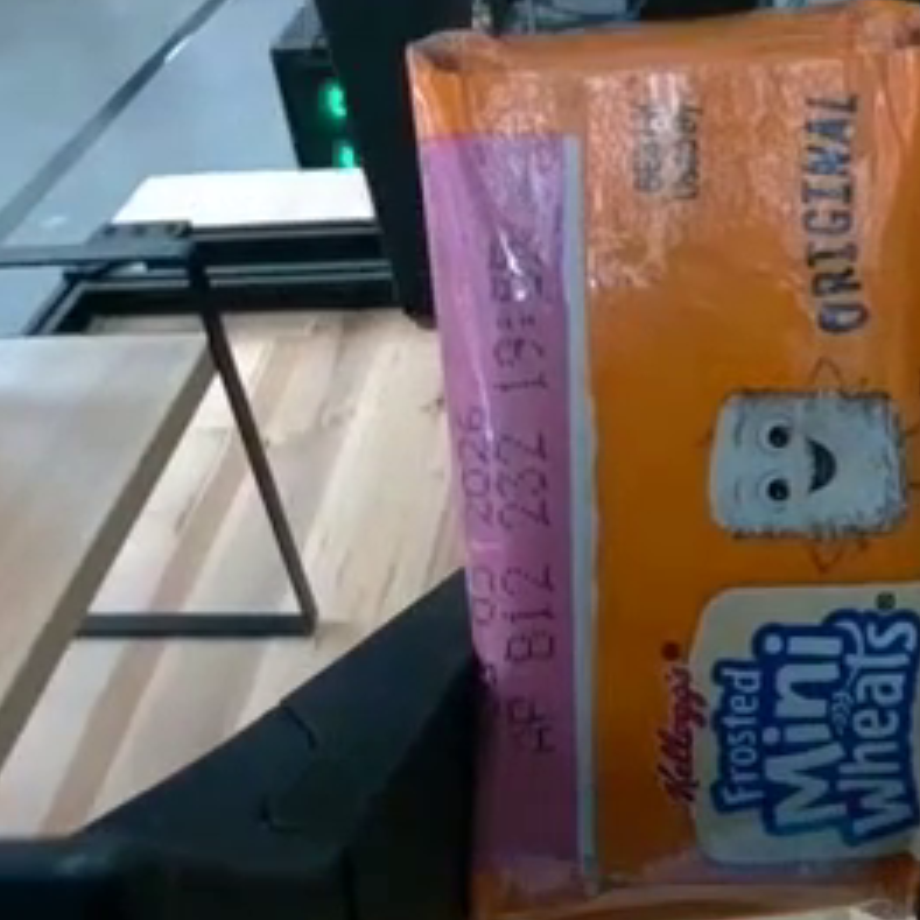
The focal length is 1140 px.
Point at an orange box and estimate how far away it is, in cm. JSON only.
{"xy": [697, 449], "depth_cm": 8.2}
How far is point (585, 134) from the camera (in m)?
0.08
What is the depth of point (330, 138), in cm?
226.6
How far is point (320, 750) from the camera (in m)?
0.07
